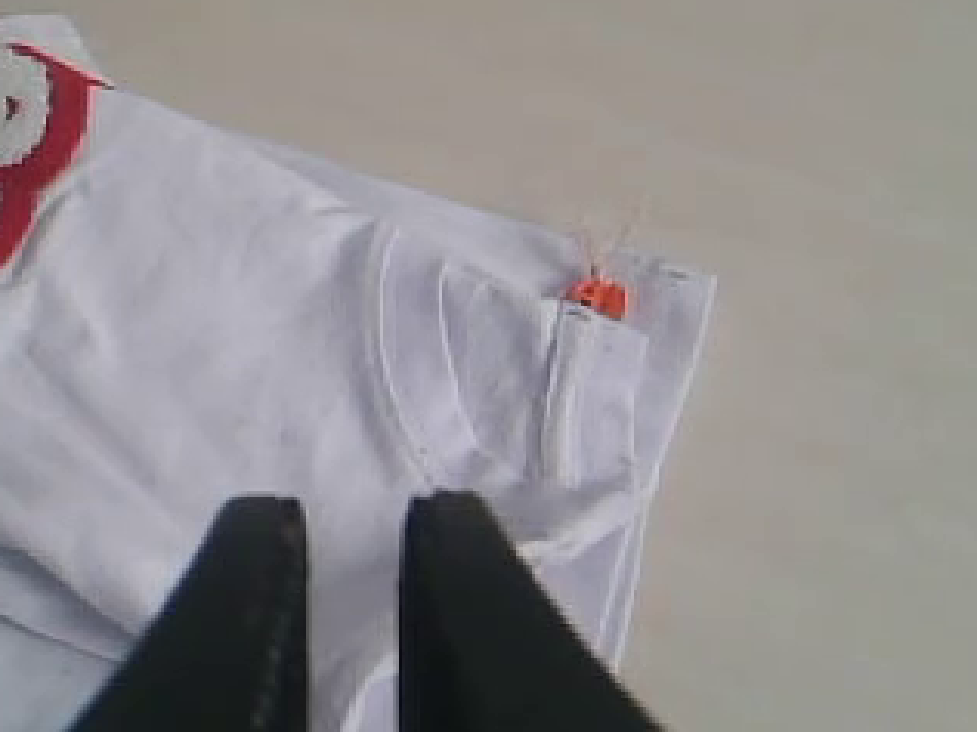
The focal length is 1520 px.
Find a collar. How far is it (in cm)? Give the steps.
Pixel: (493, 369)
Edge pixels: (377, 341), (631, 447)
Size in the image = sqrt((631 - 377)^2 + (447 - 341)^2) = 275 px
True size ≈ 7.8 cm
Distance = focal length * true size / size in the image = 1520 * 7.8 / 275 = 43.1 cm
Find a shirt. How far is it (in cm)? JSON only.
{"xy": [193, 338], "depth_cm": 44.8}
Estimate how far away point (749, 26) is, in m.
0.582
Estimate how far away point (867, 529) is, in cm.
43.3
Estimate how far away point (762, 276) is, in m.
0.497
